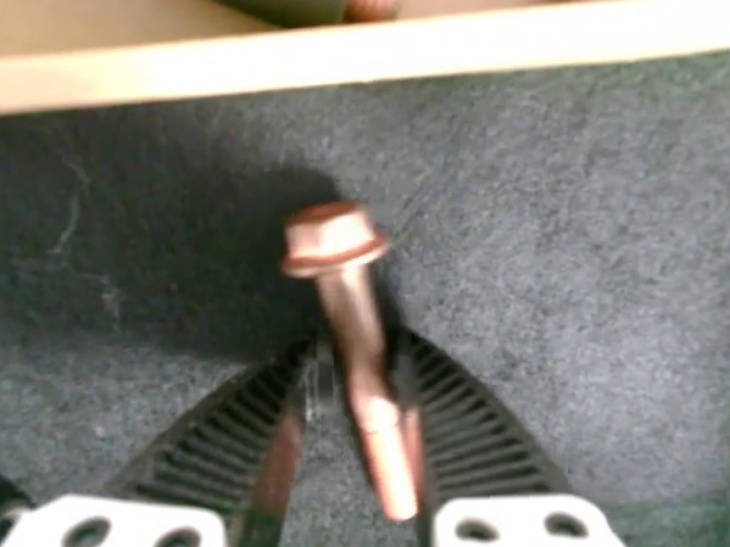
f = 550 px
- What's the camera depth reading for the bolt located at (336,238)?
A. 18.8 inches
B. 4.1 inches
C. 1.9 inches
D. 8.8 inches
- B. 4.1 inches
- please estimate depth for pixel (598,176)
A. 4.3 inches
B. 2.1 inches
- A. 4.3 inches
- Tell me the distance from the camera to pixel (495,234).
A. 2.2 inches
B. 9.2 inches
C. 4.5 inches
D. 1.1 inches
- C. 4.5 inches
